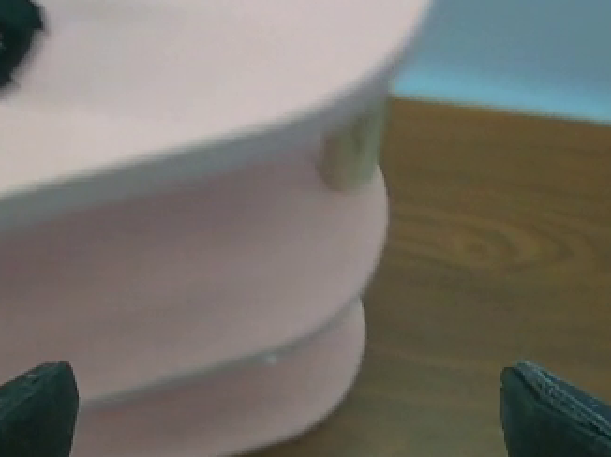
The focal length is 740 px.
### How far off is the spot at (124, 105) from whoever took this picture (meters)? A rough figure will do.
0.22 m

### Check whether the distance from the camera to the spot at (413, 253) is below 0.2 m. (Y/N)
N

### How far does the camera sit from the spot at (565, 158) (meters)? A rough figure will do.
0.66 m

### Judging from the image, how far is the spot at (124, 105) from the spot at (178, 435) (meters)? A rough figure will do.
0.33 m

